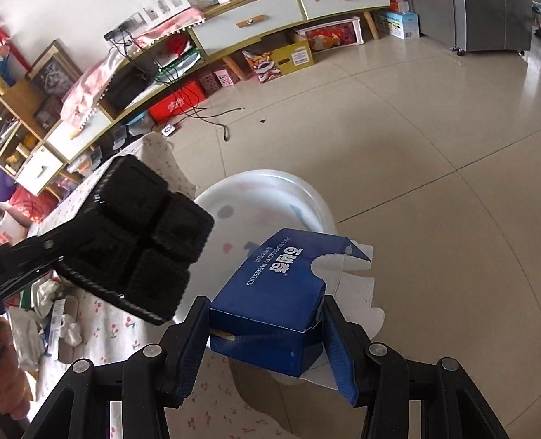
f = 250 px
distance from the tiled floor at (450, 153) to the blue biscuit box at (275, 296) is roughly seventy centimetres
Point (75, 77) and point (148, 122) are fifty-seven centimetres apart.
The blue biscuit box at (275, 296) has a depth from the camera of eleven centimetres.
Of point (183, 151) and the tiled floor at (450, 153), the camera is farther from point (183, 151).
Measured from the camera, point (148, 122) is one hundred twelve centimetres away.
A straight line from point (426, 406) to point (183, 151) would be one hundred one centimetres long.
